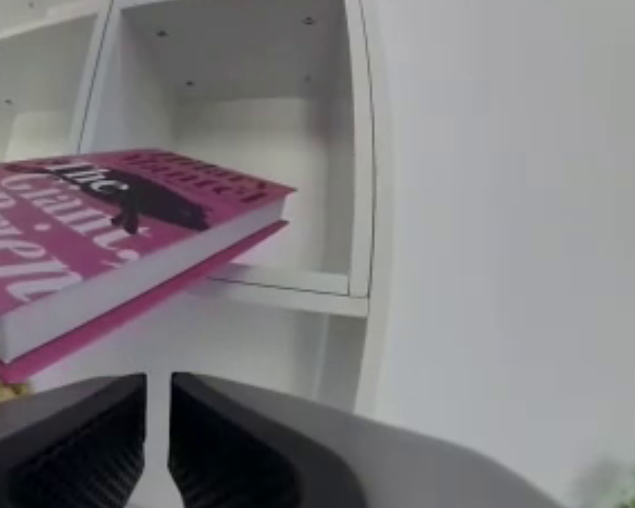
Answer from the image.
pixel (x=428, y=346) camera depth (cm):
51.6
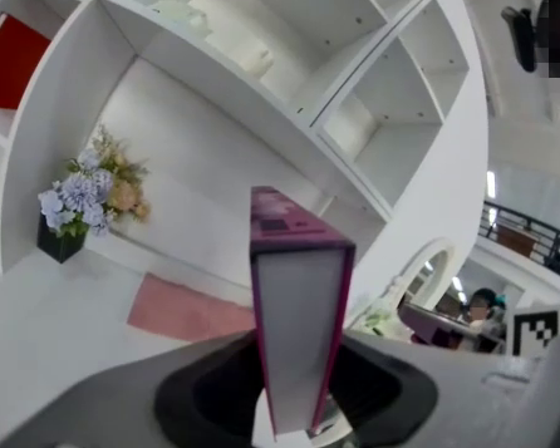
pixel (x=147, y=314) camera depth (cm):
35.2
